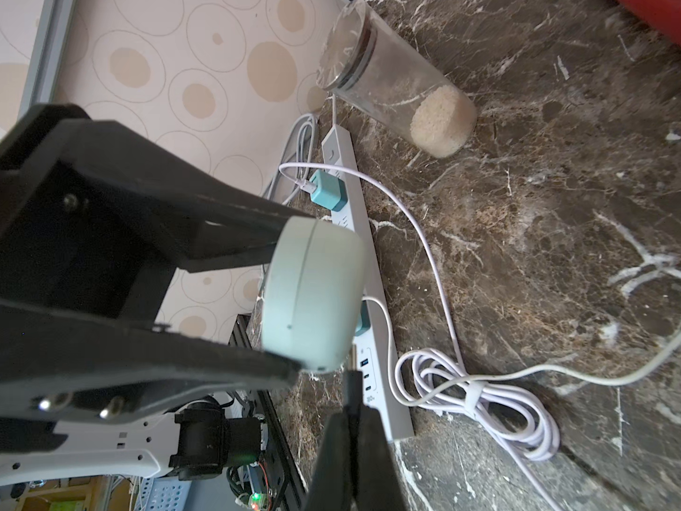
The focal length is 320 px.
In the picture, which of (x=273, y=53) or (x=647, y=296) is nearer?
(x=647, y=296)

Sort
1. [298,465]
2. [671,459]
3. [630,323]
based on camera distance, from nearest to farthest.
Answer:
[671,459], [630,323], [298,465]

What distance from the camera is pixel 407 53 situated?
26.2cm

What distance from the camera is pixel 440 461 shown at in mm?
274

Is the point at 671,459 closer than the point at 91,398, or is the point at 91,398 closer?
the point at 91,398

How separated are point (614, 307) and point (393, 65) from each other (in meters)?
0.230

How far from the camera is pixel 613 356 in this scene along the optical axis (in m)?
0.191

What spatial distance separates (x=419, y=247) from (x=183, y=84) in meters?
0.541

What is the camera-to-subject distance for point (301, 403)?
47.9 centimetres

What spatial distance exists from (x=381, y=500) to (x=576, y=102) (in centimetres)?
29.6

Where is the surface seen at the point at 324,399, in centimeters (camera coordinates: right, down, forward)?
(-2.1, 18.0, 43.1)

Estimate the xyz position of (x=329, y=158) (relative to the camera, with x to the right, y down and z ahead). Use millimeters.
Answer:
(-16, -145, 504)

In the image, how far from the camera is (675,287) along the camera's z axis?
17.4cm

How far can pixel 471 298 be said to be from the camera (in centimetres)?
28.0

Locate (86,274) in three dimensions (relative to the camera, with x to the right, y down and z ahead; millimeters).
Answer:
(-87, 6, 113)

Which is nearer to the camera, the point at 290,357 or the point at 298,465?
the point at 290,357

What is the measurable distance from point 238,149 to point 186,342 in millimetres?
659

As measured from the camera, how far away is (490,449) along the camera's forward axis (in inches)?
9.49

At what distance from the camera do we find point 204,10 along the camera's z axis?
57.3 centimetres

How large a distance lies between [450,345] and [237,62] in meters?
0.625

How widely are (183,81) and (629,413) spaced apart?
73.3 centimetres

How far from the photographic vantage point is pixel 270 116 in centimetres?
68.3

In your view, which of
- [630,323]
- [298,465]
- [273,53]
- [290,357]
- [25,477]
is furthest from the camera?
[273,53]
